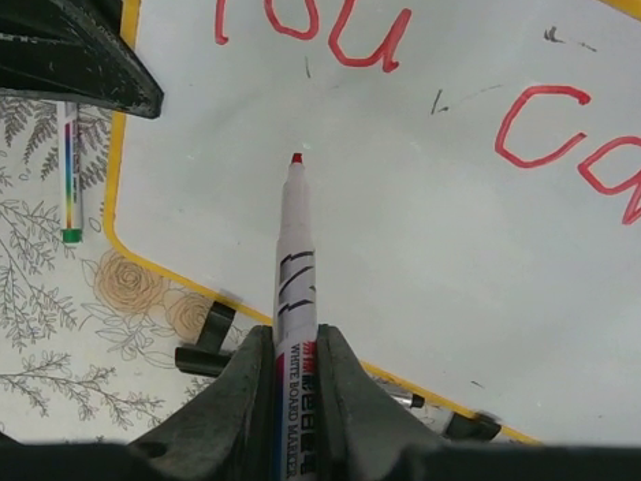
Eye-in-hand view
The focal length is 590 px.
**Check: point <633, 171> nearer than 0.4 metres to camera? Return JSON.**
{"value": true}

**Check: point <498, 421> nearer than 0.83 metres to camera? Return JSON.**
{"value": true}

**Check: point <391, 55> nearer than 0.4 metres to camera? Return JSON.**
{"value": true}

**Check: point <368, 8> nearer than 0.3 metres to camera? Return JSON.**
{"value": true}

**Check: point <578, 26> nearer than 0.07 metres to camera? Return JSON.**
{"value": false}

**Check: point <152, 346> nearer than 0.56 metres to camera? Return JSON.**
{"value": true}

